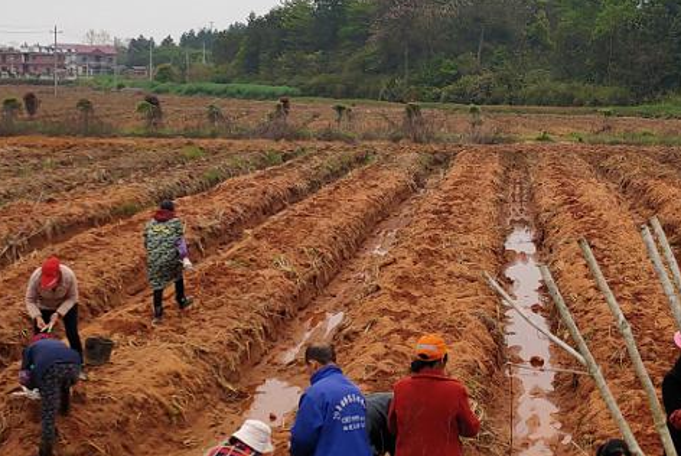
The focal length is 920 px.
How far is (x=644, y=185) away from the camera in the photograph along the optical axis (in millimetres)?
22980

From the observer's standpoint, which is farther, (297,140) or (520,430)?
(297,140)

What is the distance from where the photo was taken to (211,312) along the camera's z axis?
11612 mm

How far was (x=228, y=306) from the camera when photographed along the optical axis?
1183 cm

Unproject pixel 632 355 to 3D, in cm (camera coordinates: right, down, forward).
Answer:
(61, 27, 189)

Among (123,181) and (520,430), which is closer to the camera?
(520,430)

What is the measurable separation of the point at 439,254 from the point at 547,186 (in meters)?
9.55

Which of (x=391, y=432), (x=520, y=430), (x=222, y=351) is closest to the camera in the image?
(x=391, y=432)

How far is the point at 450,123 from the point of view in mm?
41178

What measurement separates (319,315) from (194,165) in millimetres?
14525

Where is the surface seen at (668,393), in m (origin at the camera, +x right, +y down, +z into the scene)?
(2.02, 1.01, 5.50)

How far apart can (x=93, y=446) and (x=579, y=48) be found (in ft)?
211

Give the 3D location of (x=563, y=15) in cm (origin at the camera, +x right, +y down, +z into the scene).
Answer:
(1786, -1702, 7201)

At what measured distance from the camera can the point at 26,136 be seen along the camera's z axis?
36.7m

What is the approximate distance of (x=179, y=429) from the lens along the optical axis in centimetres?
901

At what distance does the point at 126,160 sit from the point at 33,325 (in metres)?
17.5

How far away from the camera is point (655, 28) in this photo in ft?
195

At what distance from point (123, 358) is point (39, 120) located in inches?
1208

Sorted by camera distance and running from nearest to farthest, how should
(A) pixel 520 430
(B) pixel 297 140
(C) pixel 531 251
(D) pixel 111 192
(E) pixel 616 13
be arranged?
(A) pixel 520 430
(C) pixel 531 251
(D) pixel 111 192
(B) pixel 297 140
(E) pixel 616 13

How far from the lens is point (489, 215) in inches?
751

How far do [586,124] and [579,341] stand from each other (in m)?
46.1

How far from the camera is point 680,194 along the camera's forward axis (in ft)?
66.6

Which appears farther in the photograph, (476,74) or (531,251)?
(476,74)
